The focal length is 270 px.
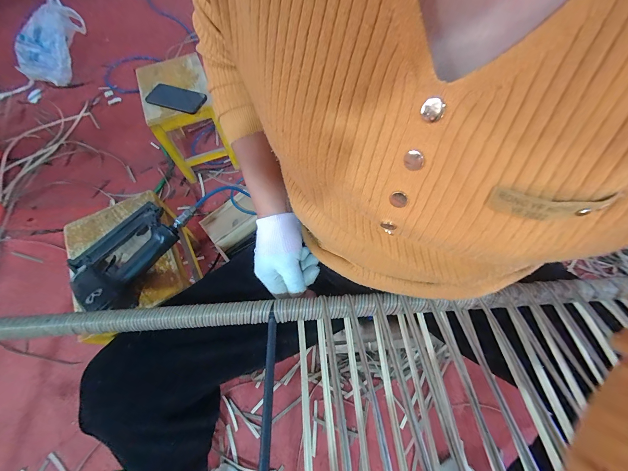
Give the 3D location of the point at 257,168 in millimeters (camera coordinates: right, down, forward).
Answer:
(-72, -84, 337)

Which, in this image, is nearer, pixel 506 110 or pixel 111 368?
pixel 506 110

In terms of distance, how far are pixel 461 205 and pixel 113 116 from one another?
1427mm

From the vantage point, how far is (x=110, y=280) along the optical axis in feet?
1.55

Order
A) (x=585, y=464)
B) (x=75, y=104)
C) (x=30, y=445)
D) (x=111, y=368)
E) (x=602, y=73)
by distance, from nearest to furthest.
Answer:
(x=602, y=73) < (x=585, y=464) < (x=111, y=368) < (x=30, y=445) < (x=75, y=104)

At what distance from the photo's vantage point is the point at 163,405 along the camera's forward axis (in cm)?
32.6

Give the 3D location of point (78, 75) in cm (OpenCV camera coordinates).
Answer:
(-105.9, -72.1, 119.7)

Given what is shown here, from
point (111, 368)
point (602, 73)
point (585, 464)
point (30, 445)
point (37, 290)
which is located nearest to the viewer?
point (602, 73)

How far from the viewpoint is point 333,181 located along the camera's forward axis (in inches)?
7.44

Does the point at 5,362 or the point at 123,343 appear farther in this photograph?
the point at 5,362

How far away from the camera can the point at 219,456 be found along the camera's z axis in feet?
1.97

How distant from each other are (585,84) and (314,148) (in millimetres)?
131

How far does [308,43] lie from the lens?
14.7 cm

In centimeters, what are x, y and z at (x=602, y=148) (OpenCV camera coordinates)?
(12.6, -3.8, 11.6)

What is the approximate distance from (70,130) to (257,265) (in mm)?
1253

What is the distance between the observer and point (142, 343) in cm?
32.7

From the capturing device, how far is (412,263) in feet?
0.82

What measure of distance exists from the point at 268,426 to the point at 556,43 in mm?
346

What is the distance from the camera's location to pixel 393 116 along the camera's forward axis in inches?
6.11

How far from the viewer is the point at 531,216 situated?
13.4 centimetres

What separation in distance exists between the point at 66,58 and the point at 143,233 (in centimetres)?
122.3

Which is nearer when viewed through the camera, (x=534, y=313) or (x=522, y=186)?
(x=522, y=186)

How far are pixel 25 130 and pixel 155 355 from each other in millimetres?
1335
